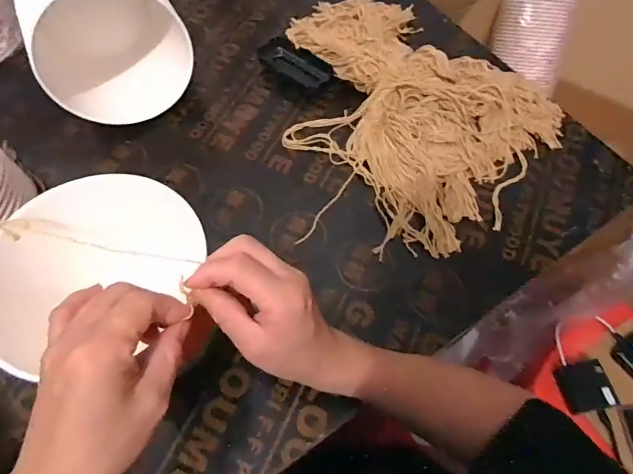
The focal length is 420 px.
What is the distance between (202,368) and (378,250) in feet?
0.715

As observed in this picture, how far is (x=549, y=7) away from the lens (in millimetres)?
882

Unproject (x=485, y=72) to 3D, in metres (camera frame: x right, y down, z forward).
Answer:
(0.214, -0.208, 0.527)

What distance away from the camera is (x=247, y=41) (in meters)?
0.619

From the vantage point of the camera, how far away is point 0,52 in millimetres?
604

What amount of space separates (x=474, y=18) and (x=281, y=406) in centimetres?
102.0

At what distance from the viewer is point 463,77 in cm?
52.8

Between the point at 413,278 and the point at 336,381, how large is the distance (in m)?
0.174

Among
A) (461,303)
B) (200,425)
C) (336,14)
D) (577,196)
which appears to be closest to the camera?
(200,425)

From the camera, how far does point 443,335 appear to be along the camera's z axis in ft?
1.390

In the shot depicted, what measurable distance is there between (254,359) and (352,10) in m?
0.513

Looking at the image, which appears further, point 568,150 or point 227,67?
point 227,67

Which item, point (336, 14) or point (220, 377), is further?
point (336, 14)

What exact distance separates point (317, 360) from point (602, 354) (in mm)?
675

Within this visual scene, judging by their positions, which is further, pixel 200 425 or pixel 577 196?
pixel 577 196

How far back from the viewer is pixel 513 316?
0.830 metres

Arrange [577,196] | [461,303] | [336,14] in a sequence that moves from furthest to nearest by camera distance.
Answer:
[336,14] > [577,196] > [461,303]

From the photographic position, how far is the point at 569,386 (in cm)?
70.1

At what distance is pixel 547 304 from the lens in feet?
2.555

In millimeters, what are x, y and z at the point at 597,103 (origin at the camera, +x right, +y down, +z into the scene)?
(758, -361, 1111)

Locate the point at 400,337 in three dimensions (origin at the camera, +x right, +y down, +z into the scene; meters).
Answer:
(0.085, 0.102, 0.425)

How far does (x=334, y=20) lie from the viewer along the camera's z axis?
0.580m

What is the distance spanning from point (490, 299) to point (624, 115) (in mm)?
956
